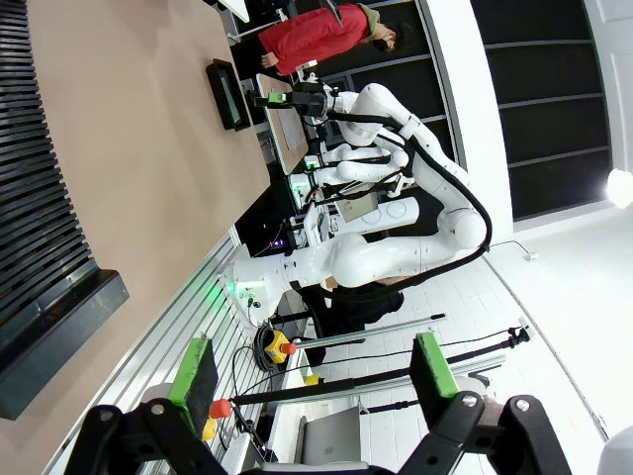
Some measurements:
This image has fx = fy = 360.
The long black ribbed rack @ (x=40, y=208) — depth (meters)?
0.243 meters

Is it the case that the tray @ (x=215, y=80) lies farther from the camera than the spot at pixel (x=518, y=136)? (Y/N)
N

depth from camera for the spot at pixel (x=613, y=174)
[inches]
88.4 inches

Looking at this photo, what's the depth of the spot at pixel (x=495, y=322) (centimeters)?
346.9 centimeters

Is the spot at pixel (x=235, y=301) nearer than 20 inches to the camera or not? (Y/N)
N

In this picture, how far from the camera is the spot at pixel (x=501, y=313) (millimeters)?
3543 millimeters

